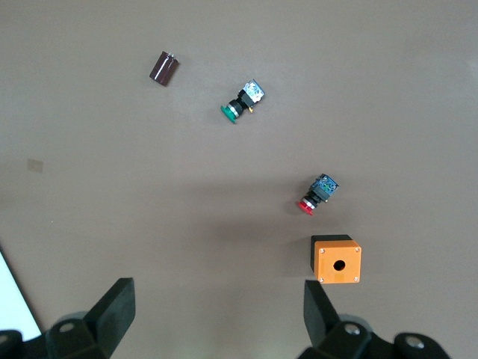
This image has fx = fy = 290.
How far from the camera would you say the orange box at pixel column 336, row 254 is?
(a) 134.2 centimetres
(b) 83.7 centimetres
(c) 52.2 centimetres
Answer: c
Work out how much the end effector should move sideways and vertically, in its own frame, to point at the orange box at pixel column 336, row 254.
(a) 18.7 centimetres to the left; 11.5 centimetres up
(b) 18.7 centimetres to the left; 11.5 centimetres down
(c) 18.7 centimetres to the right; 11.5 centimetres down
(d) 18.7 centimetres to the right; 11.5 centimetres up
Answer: c
